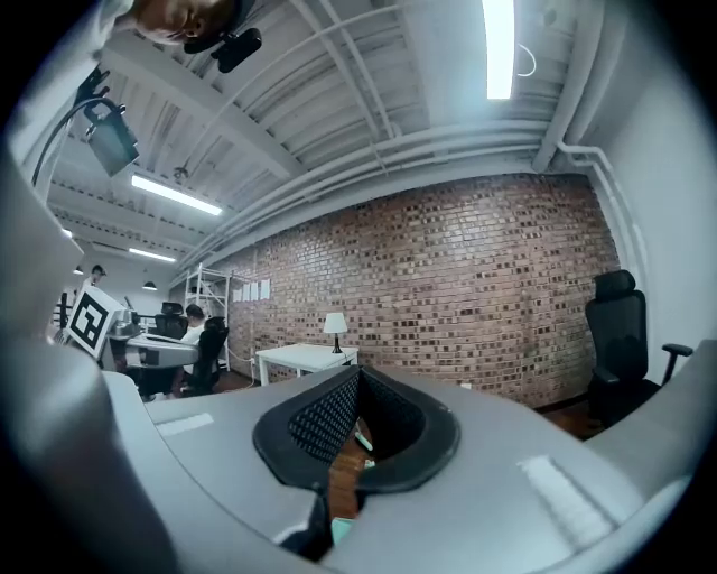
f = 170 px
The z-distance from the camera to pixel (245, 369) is 232.5 centimeters.
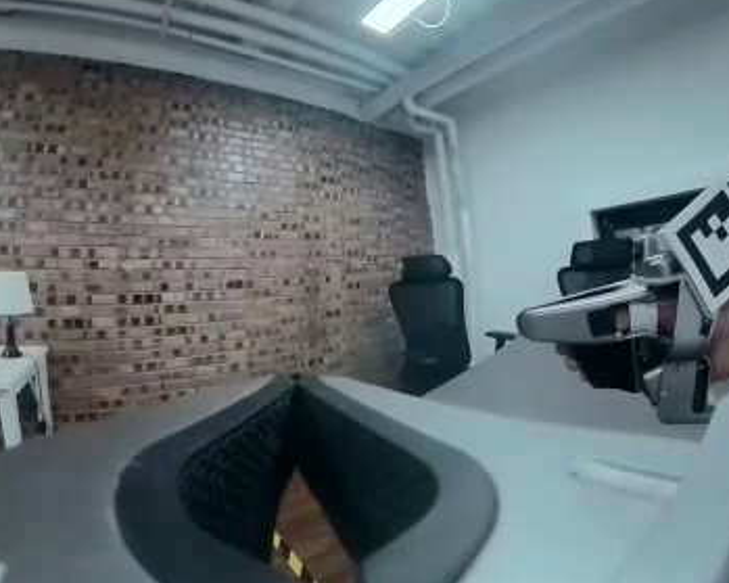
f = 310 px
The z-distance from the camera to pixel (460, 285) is 207.9 centimeters.
